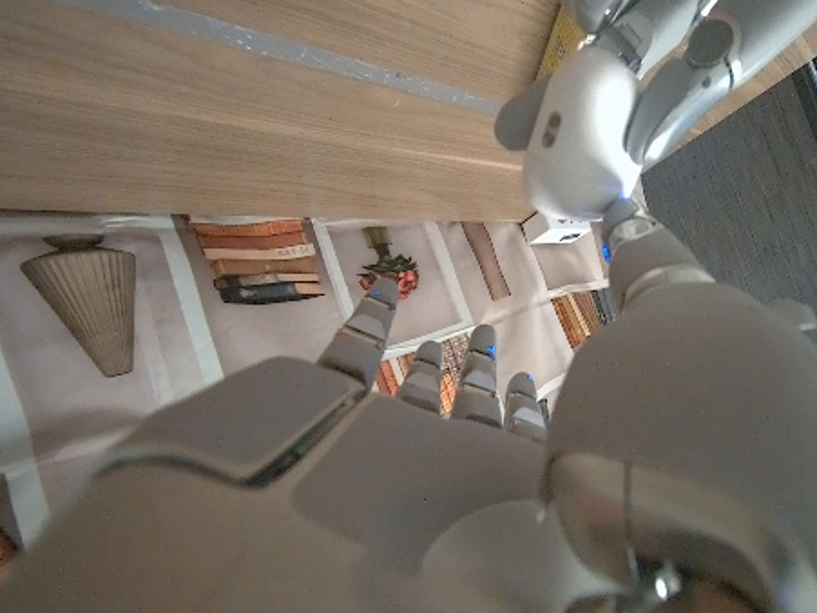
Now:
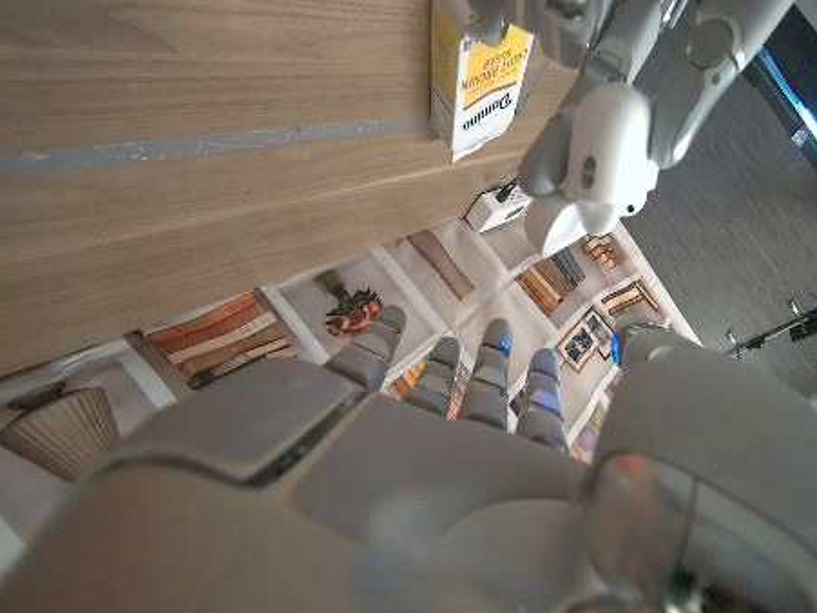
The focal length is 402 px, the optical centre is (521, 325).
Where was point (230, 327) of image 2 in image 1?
[271, 244]
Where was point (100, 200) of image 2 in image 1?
[195, 73]
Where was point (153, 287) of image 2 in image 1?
[213, 178]
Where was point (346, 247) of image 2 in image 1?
[403, 210]
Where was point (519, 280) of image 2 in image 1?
[554, 302]
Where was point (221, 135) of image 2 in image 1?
[326, 52]
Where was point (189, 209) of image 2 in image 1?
[272, 114]
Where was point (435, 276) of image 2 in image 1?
[476, 269]
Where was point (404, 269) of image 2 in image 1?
[450, 251]
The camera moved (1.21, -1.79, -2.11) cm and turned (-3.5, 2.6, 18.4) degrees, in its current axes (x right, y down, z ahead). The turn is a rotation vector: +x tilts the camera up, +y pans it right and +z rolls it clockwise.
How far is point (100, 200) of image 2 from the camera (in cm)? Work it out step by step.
Same point in image 1: (195, 73)
Lens distortion: small, but non-square pixels can throw off triangulation
Estimated depth ≈ 31.6 cm
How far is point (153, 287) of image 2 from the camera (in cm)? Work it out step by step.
Same point in image 1: (213, 178)
Lens distortion: small, but non-square pixels can throw off triangulation
Estimated depth ≈ 43.2 cm
